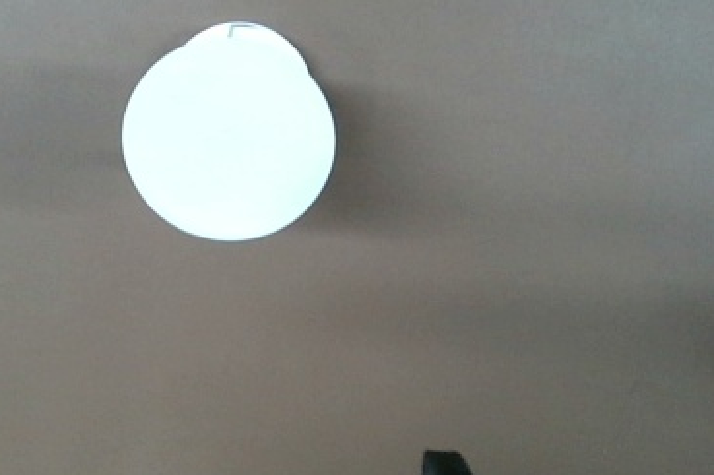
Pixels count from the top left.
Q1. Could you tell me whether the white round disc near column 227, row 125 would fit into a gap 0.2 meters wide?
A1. Yes

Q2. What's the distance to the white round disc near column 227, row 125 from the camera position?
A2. 0.407 meters

